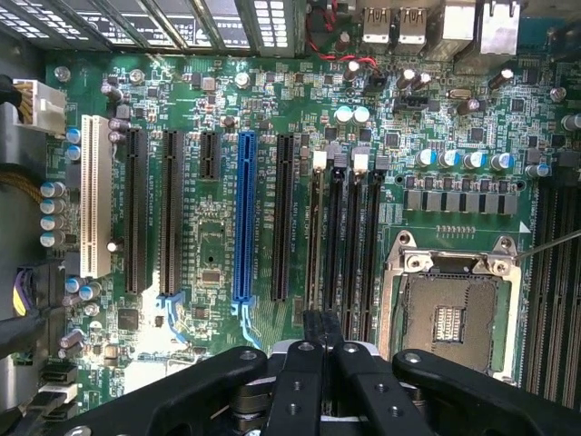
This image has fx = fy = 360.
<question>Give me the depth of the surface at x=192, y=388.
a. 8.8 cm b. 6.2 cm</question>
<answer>a</answer>
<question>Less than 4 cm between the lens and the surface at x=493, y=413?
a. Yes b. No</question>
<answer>b</answer>
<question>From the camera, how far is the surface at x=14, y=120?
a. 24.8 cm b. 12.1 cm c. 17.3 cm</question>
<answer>c</answer>
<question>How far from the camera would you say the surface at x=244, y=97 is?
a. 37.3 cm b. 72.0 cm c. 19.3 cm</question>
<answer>c</answer>
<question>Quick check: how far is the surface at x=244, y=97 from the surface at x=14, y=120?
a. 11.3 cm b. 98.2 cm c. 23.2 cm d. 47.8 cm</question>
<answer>a</answer>
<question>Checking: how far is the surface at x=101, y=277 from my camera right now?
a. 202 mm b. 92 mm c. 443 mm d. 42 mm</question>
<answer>a</answer>
